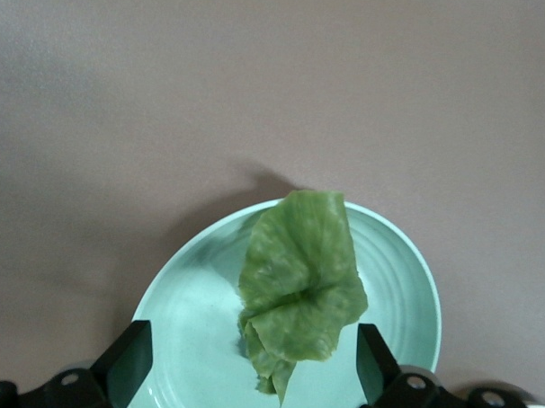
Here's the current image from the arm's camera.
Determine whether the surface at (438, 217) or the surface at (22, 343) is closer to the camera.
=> The surface at (22, 343).
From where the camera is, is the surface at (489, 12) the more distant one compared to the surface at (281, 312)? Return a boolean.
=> True
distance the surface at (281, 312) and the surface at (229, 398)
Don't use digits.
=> Seven centimetres.
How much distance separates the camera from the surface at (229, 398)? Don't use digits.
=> Twenty-two centimetres.
